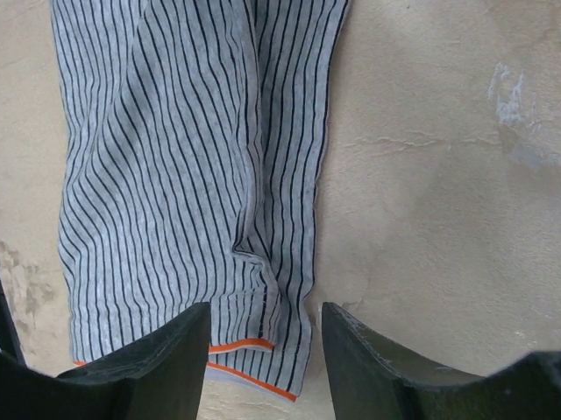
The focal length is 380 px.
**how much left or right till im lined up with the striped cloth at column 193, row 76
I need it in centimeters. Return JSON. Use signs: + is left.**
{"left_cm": 3.5}

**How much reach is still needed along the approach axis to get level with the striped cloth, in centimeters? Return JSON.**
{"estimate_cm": 10.9}

